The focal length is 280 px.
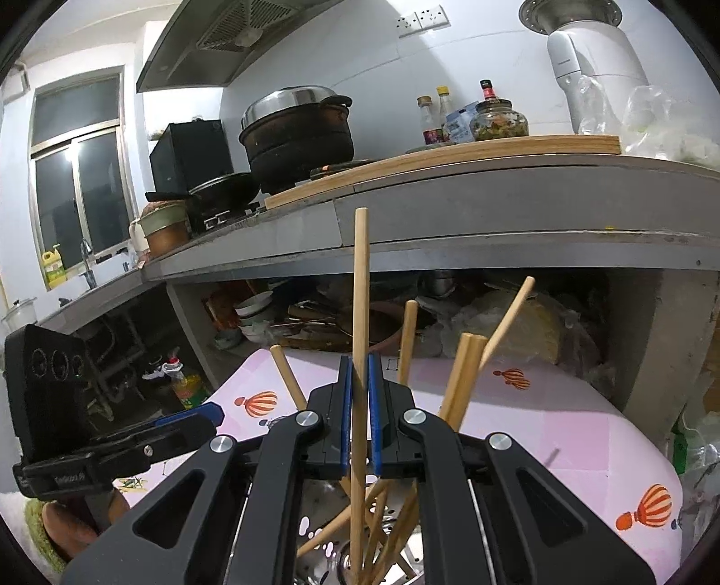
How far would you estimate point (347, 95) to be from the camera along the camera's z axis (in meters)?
0.775

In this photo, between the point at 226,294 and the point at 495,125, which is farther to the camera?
the point at 226,294

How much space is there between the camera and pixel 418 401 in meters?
0.367

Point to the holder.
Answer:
[316, 532]

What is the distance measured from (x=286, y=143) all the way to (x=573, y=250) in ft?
1.859

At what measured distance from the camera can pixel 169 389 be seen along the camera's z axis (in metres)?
1.100

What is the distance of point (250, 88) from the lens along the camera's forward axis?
96.5 cm

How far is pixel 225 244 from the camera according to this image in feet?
1.534

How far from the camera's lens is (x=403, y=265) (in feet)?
1.125

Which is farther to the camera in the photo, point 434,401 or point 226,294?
point 226,294

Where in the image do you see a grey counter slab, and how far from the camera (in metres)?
(496, 214), 0.215 metres

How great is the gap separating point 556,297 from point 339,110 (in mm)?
633

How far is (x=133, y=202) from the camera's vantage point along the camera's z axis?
1.326 m

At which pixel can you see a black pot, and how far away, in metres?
(298, 128), 0.522 metres

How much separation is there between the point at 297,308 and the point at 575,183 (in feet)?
2.356

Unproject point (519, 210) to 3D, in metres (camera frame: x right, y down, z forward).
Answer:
(0.136, -0.070, 0.203)

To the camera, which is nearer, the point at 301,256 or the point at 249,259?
the point at 301,256

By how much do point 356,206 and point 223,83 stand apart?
1379mm

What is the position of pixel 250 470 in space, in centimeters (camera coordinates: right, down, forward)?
(-3.1, 5.1, 6.3)

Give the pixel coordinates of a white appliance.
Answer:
(595, 61)

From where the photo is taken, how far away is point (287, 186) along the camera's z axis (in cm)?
61.5
